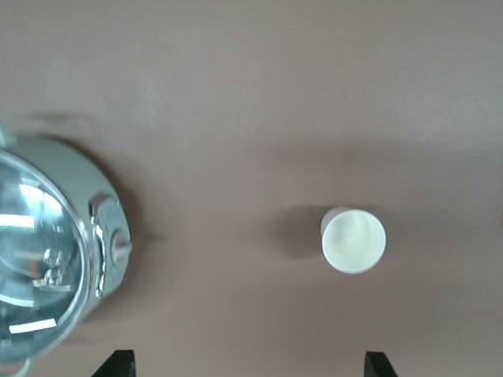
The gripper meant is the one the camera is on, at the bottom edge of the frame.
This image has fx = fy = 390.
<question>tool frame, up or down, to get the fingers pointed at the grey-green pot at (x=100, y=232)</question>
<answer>Up.</answer>
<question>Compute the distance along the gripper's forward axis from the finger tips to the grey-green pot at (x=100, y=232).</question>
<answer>Roughly 25.7 cm.</answer>
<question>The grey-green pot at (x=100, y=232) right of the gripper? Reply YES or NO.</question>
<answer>NO.</answer>
